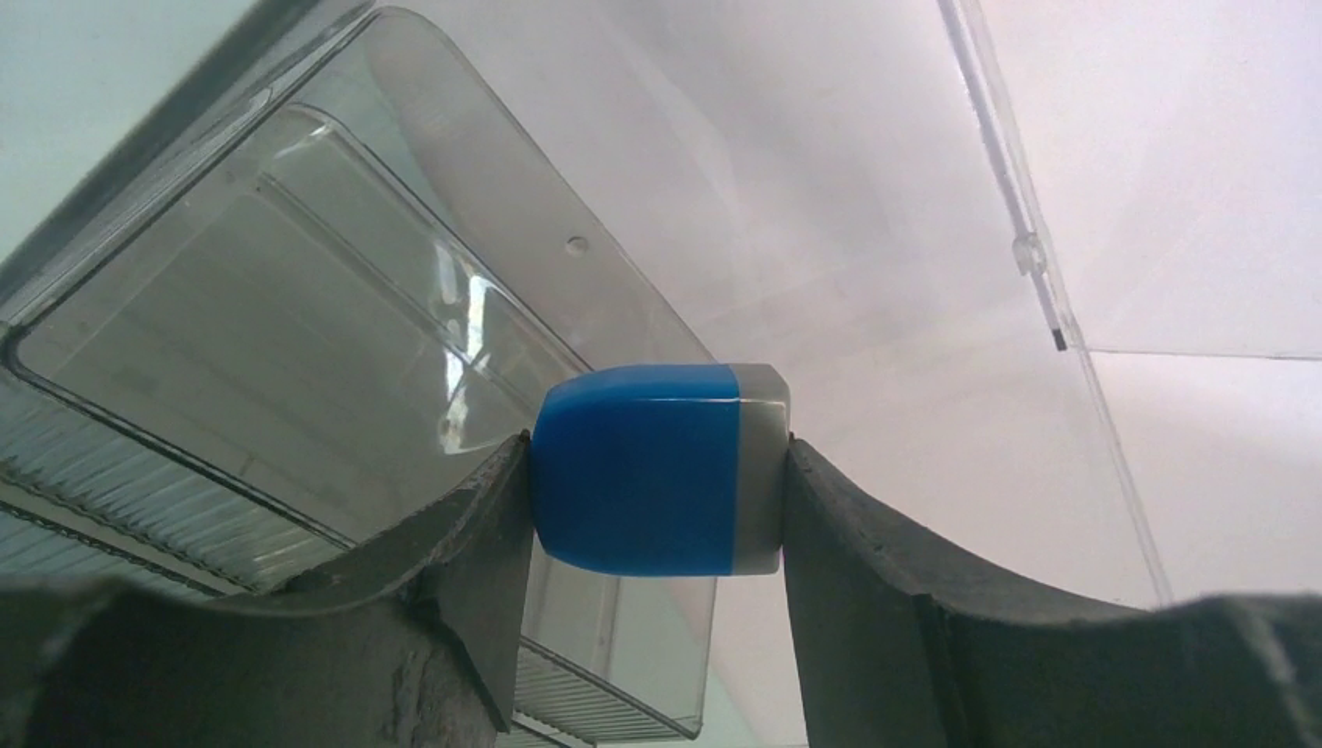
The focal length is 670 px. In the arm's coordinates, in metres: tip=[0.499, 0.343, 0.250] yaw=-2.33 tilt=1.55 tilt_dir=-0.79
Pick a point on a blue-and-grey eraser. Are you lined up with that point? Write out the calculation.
Blue-and-grey eraser: at (658, 437)
Spot straight below the gripper: (659, 450)
Error right in the picture ≈ -0.016 m
Error up in the picture ≈ -0.008 m
Picture right, in the arm's axes = (cos(yaw), sin(yaw)) = (cos(-2.33), sin(-2.33)) = (-0.688, -0.725)
Picture up, in the arm's axes = (-sin(yaw), cos(yaw)) = (0.725, -0.688)
Move = error right × picture right + error up × picture up = -0.016 × (-0.688, -0.725) + (-0.008) × (0.725, -0.688) = (0.005, 0.017) m
Target = tip + move = (0.499, 0.343) + (0.005, 0.017) = (0.504, 0.360) m
Distance to move = √(0.005² + 0.017²) = 0.018 m
Lined up (within 0.02 m)? 0.018 < 0.02, so yes
